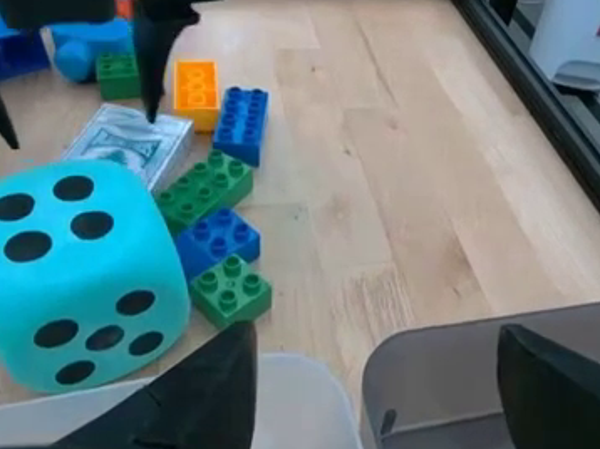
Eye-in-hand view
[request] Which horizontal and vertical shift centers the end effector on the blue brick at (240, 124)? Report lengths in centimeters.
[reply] Left by 7.4cm / up by 0.7cm.
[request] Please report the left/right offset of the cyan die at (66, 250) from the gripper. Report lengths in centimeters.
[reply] Left by 11.6cm.
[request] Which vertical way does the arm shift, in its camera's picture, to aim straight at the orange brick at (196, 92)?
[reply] Up.
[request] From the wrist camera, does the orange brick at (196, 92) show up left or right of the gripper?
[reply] Left.
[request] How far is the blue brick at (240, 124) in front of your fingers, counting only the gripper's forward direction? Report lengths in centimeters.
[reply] Around 28.6cm.
